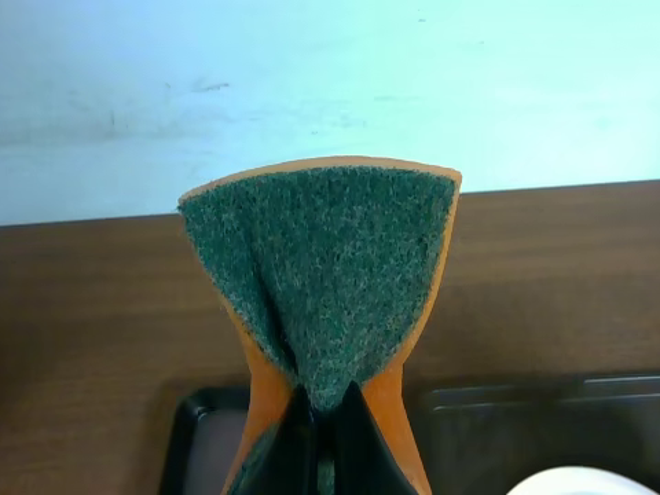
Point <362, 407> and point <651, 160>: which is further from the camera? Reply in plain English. Between point <362, 407> and point <651, 160>, the more distant from the lens is point <651, 160>.
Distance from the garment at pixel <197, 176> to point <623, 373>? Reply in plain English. I'd need a view that shows the garment, and this one doesn't.
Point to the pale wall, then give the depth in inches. <330, 83>, 18 in
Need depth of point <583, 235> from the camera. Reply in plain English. By my estimate, point <583, 235> is 22 in from the camera.
